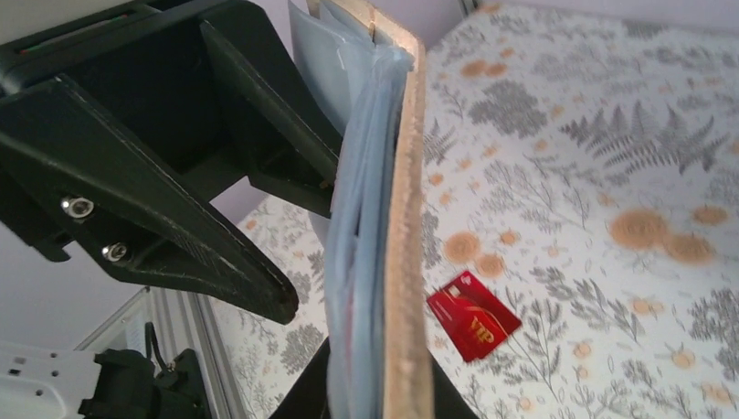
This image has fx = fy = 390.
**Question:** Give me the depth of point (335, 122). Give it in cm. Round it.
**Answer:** 12

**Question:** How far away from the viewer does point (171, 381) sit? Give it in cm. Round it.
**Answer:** 52

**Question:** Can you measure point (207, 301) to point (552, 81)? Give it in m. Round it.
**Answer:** 0.60

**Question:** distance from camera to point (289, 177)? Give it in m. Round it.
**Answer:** 0.14

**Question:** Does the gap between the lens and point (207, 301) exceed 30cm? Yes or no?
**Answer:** yes

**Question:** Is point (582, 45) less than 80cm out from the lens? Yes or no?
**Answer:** yes

